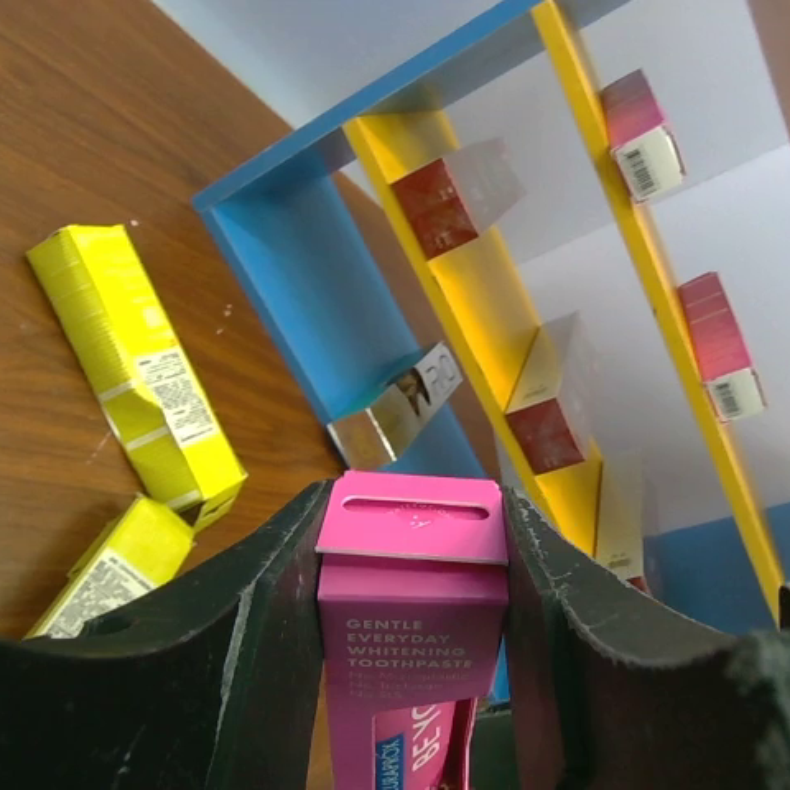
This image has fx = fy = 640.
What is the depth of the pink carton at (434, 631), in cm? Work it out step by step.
Actual span ≈ 3.4 cm
Opposite edges: (323, 631), (499, 631)
Span in the image = 499 - 323 = 176 px
Distance = focal length · actual span / span in the image = 640 · 3.4 / 176 = 12.4 cm
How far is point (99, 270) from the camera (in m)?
0.330
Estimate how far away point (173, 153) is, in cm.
45.8
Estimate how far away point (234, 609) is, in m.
0.080
